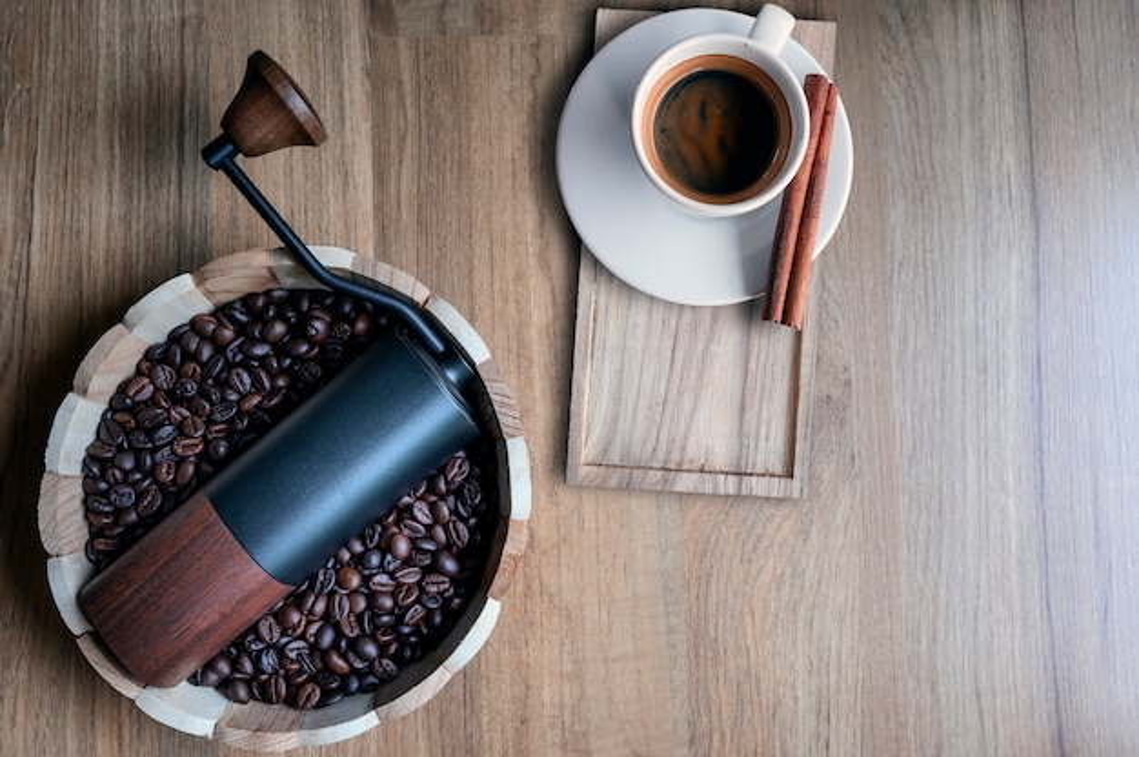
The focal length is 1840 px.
Let me check the distance from the white saucer seen at (648, 213) to the cinnamon stick seen at (810, 217).
[1] 6.9 centimeters
[2] 2.3 centimeters
[3] 1.4 centimeters
[4] 4.0 centimeters
1
How far does the camera sit from the round wooden bowl seen at (75, 524)?
[1] 75.6 centimeters
[2] 166.2 centimeters
1
I'd like the distance from the camera to the pile of coffee beans seen at (224, 421).
[1] 77.1 centimeters
[2] 145.1 centimeters
[3] 514.2 centimeters
[4] 273.1 centimeters
1
Depth to the wooden serving board seen at (686, 377), please.
[1] 81.8 centimeters
[2] 39.5 centimeters
1
Distance from the round wooden bowl seen at (75, 524) to the pile of coffee beans seen at (224, 421)?
[1] 15.9 centimeters
[2] 7.4 centimeters
2
Less than 60 centimeters from the camera: is that where the white saucer seen at (648, 213) is?
[1] Yes
[2] No
2
Tell me the distance from the viewpoint to the cinnamon stick seen at (810, 217).
[1] 335.8 centimeters
[2] 78.2 centimeters
[3] 37.8 centimeters
[4] 162.1 centimeters
2
